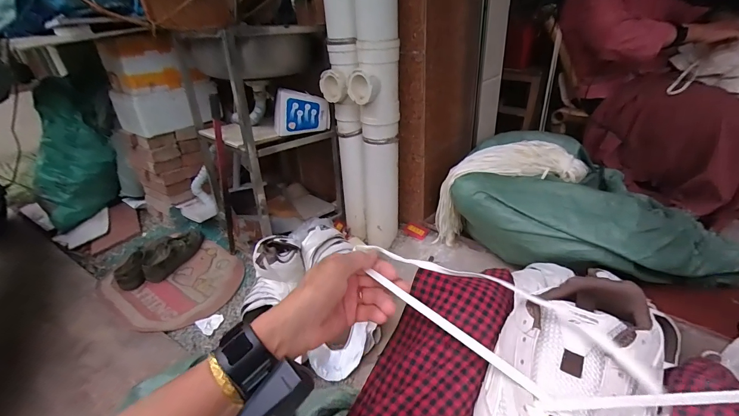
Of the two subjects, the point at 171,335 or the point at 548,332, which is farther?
the point at 171,335

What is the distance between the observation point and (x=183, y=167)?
148.0 cm

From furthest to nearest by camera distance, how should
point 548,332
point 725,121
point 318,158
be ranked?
1. point 318,158
2. point 725,121
3. point 548,332

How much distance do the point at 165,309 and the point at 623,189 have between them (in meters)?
1.434

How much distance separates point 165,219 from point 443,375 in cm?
149.4

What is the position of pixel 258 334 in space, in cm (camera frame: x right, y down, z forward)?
(-9.8, 11.2, 31.2)

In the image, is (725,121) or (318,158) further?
(318,158)

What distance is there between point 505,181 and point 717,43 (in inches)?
29.55

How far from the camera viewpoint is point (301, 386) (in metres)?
0.279

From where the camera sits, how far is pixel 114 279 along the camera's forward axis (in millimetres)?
1176

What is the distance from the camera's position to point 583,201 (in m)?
0.862

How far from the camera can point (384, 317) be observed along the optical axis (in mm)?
346

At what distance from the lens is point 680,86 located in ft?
3.255

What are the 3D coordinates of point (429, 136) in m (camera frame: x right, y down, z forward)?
(0.187, -0.222, 1.088)

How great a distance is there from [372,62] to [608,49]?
2.253 feet

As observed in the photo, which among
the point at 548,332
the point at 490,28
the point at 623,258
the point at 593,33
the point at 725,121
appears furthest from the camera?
the point at 490,28

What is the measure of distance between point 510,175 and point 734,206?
2.049 ft

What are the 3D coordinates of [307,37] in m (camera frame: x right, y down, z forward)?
(-0.194, -0.535, 1.110)

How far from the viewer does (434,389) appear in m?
0.330

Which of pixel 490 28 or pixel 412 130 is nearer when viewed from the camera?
pixel 412 130

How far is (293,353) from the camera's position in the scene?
12.64 inches

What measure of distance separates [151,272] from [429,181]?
3.225ft

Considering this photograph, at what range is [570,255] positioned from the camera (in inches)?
33.50
